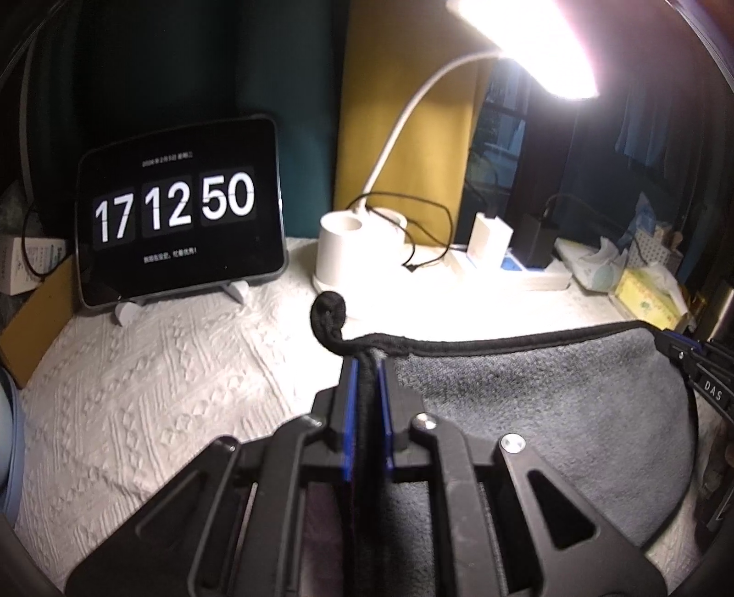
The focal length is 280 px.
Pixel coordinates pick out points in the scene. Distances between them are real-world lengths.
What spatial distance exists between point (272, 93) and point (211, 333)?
0.253m

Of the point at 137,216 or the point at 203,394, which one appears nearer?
the point at 203,394

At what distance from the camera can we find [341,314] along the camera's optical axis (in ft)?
0.463

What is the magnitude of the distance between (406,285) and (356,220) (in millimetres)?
86

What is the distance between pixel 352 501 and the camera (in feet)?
0.256

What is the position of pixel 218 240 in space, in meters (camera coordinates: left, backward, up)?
(0.146, -0.251, 0.055)

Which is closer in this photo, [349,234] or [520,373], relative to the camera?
[520,373]

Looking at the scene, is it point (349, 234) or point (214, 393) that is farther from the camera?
point (349, 234)

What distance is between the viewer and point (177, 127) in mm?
212

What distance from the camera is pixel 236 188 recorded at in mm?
250

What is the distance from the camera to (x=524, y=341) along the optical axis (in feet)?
0.455

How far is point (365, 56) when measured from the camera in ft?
0.660

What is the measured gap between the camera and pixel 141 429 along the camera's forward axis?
0.443 ft

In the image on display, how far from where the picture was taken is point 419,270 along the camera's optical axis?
0.331 metres

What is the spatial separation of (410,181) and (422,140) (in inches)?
1.98

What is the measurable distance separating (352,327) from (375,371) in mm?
132

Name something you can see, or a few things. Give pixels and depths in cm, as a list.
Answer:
- white textured tablecloth (152,381): 16.8 cm
- lit white desk lamp (349,257): 26.0 cm
- tablet clock (179,216): 23.1 cm
- dark grey towel (542,413): 11.1 cm

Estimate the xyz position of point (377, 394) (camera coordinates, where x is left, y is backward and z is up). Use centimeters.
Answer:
(-0.5, -10.4, -3.8)
